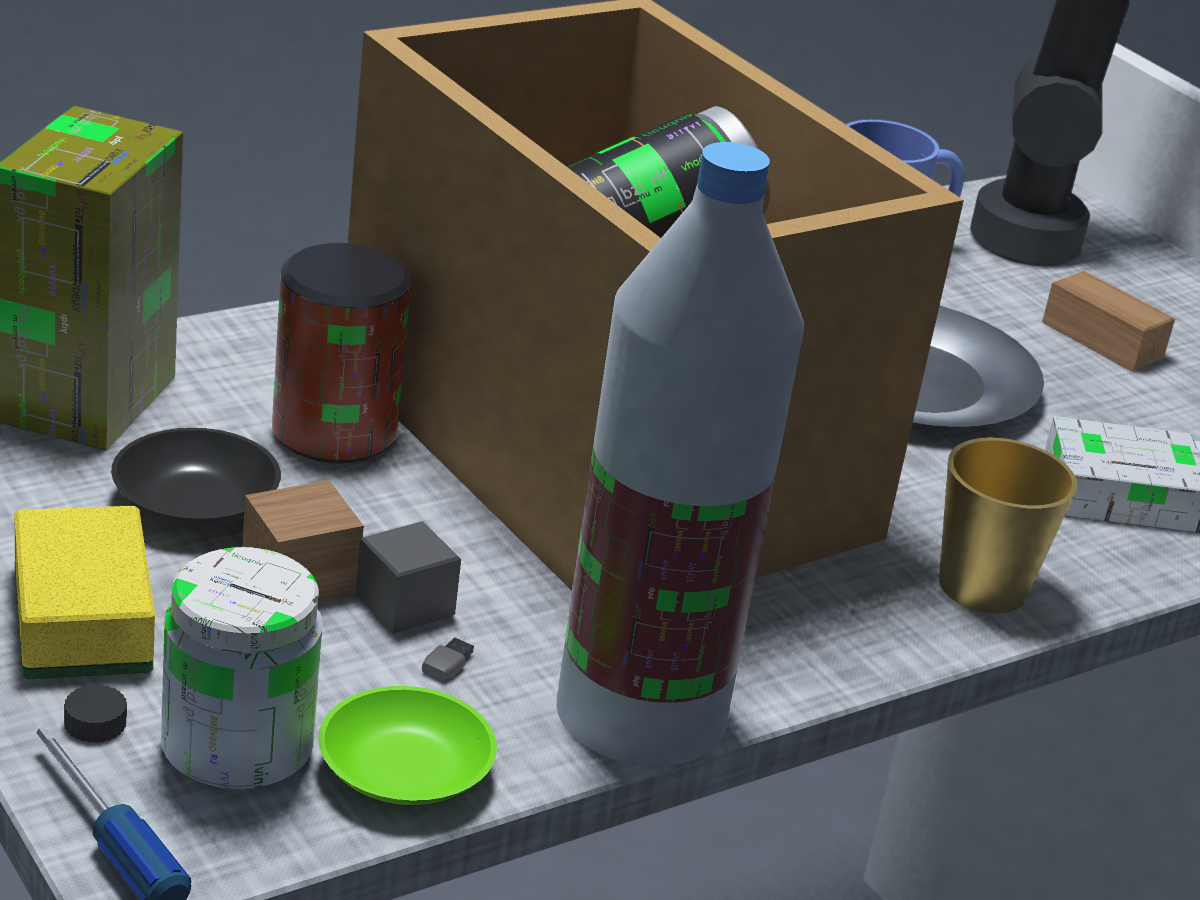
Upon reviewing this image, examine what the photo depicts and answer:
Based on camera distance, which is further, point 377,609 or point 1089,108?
point 1089,108

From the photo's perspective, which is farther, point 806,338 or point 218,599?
point 806,338

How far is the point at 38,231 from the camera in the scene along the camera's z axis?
4.107ft

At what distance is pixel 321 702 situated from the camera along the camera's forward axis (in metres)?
1.144

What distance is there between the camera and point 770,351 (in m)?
1.022

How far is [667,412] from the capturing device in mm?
1031

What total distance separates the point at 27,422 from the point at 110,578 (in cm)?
20.6

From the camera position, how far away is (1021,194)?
5.478 feet

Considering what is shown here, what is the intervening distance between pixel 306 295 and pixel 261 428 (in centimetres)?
11.3

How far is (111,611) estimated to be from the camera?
44.28 inches

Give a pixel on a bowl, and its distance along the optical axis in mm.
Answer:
(193, 476), 1295 mm

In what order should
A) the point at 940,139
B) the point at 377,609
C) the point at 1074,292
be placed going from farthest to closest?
the point at 940,139
the point at 1074,292
the point at 377,609

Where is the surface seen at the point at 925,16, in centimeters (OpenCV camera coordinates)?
(62.0, -82.6, 436.1)

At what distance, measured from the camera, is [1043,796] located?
1993 millimetres

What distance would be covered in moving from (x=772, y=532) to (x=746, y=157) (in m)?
0.319

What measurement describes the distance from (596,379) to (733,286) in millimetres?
190

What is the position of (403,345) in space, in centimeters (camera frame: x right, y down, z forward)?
(-11.3, -6.0, 132.1)

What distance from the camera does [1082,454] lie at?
1389 millimetres

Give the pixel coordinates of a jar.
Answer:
(241, 668)
